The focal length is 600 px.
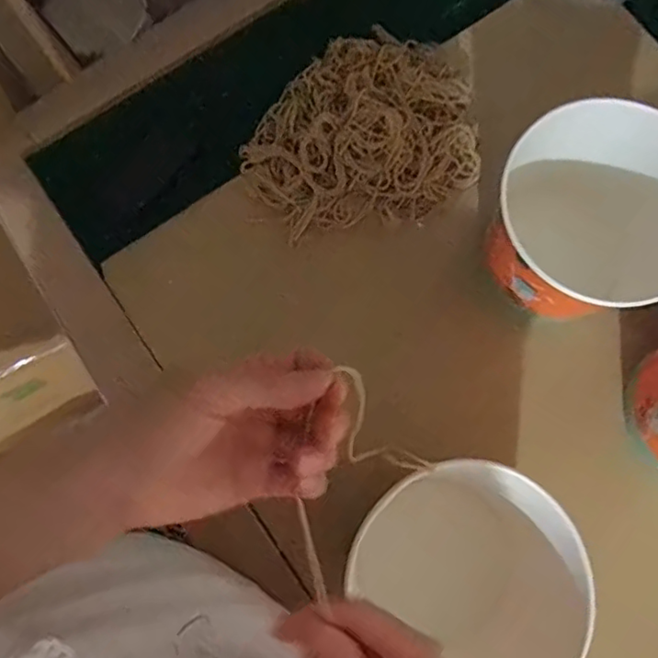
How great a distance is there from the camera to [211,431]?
26.2 cm

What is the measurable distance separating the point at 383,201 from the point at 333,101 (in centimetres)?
10.5

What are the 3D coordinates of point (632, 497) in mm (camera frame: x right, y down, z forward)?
(277, 154, 550)

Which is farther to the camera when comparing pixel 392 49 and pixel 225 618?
pixel 392 49

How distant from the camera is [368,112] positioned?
1.714ft

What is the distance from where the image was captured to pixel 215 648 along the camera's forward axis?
323mm

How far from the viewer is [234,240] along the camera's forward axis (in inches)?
22.37

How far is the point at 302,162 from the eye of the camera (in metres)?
0.556

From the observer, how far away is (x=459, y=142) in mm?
551

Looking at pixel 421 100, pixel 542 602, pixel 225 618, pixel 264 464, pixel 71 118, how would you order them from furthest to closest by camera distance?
pixel 71 118
pixel 421 100
pixel 542 602
pixel 225 618
pixel 264 464

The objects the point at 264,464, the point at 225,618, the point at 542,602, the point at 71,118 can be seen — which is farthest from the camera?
the point at 71,118

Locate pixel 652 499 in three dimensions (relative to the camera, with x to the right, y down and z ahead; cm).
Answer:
(29.1, 15.3, 54.3)

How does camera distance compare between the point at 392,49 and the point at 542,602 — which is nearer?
the point at 542,602

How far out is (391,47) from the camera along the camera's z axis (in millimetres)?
576

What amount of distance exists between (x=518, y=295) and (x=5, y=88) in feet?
3.036

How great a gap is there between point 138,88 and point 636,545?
0.650 metres

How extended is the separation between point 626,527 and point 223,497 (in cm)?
43.1

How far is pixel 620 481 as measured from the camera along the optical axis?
55.5 centimetres

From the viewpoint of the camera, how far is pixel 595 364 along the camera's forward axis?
55.0 cm

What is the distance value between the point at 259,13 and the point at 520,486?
527mm

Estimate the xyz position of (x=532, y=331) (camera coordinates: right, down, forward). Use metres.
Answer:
(0.186, 0.002, 0.552)

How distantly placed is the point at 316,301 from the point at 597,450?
29.8 centimetres

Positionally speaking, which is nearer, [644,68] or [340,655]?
[340,655]
